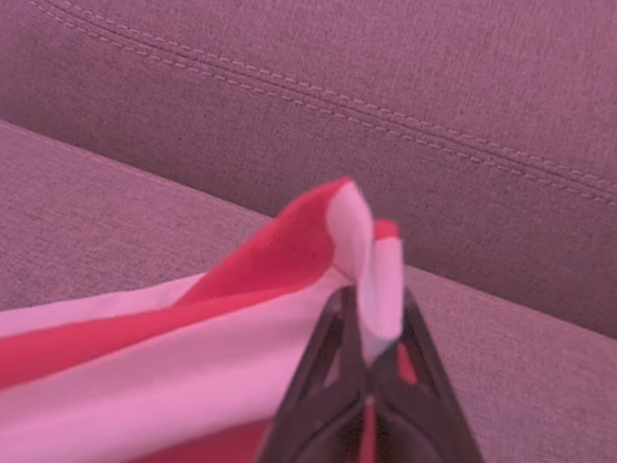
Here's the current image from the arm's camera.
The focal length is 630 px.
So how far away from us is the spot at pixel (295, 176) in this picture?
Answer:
31.8 centimetres
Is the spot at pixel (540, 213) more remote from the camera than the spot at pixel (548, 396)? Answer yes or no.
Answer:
yes
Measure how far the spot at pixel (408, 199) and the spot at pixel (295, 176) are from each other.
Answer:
5.7 centimetres
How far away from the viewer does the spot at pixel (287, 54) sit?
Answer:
31.0 centimetres
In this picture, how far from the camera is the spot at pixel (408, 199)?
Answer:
30.7 centimetres
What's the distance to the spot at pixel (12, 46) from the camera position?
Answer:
34.0 centimetres
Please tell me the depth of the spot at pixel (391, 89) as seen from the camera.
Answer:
30.2 centimetres
